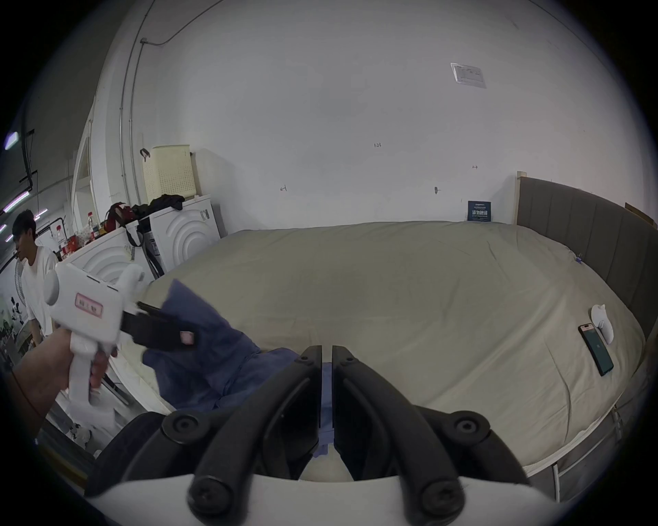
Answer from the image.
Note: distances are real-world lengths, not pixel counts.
Distance, the point at (254, 159) to the point at (320, 161)?
Answer: 48.6cm.
Distance, the point at (197, 189) to the point at (245, 157)?
Answer: 57.5cm.
Distance, the point at (225, 139) to the point at (282, 265)?
Answer: 122.3cm.
What depth would a depth sensor at the camera report for the point at (254, 159)?
Answer: 118.6cm.
Given the point at (320, 161) and the point at (215, 173), return the one farther from the camera.
Answer: The point at (215, 173).
